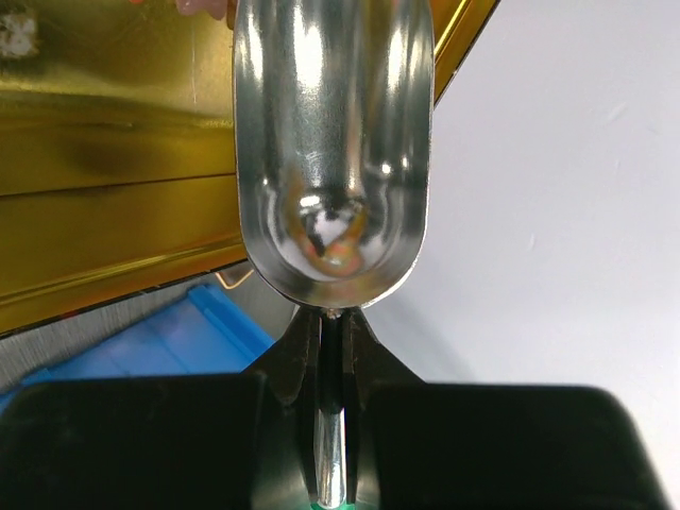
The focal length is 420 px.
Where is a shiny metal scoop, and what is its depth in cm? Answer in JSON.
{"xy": [334, 77], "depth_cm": 11.6}
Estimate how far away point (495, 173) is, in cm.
51.7
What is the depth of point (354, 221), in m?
0.126
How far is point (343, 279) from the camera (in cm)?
12.4
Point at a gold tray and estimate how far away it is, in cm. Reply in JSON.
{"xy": [90, 105], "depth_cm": 19.7}
